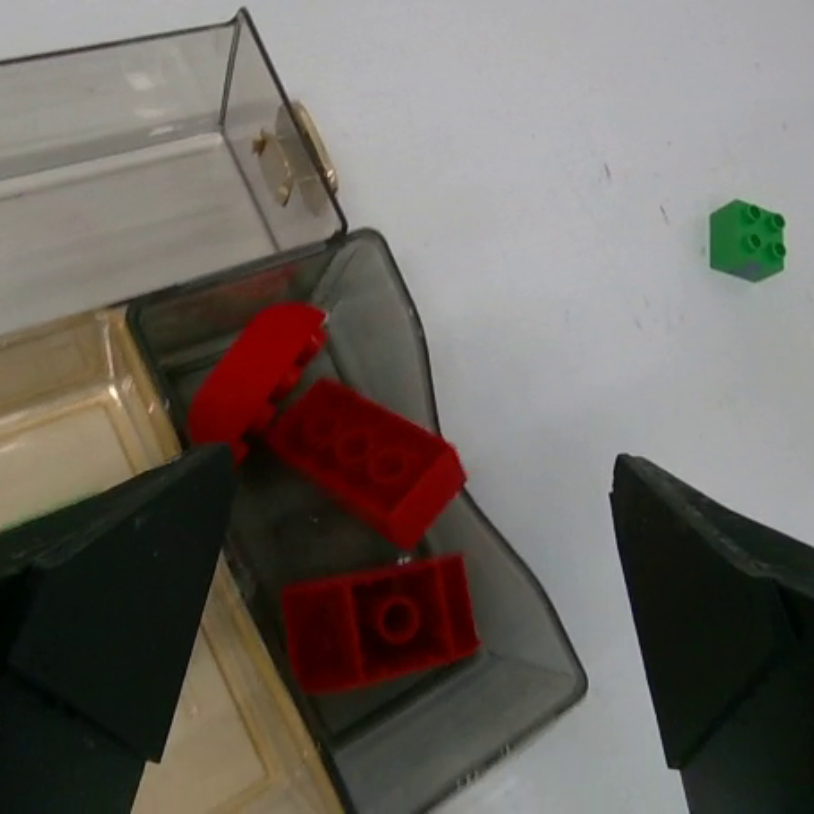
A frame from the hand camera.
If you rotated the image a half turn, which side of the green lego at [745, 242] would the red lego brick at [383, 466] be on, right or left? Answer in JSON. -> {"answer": "right"}
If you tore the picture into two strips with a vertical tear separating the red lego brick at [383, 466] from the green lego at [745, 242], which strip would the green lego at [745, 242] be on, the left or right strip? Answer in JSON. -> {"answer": "right"}
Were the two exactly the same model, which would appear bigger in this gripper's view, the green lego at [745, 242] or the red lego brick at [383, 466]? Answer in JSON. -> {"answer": "the red lego brick"}
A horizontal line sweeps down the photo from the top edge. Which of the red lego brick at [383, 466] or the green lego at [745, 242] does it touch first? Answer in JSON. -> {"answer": "the green lego"}
